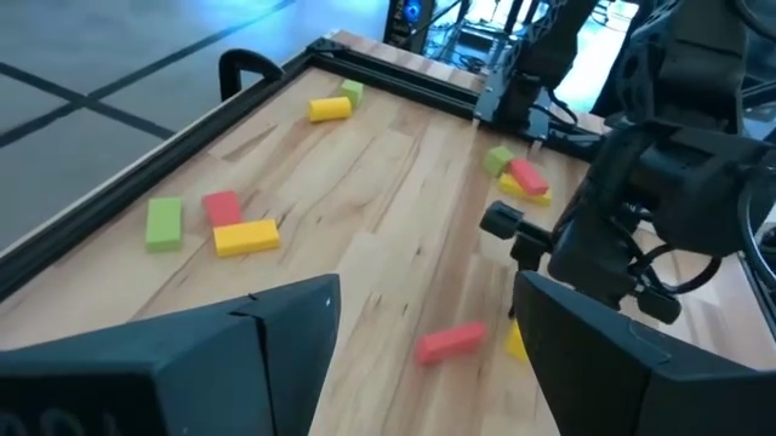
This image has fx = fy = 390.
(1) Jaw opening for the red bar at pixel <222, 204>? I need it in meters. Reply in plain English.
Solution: 0.033 m
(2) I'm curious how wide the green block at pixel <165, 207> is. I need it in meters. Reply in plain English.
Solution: Approximately 0.032 m.
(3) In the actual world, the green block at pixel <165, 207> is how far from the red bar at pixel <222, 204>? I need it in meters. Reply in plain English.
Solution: Around 0.055 m.
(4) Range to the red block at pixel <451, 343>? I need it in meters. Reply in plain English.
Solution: The red block at pixel <451, 343> sits about 0.343 m away.
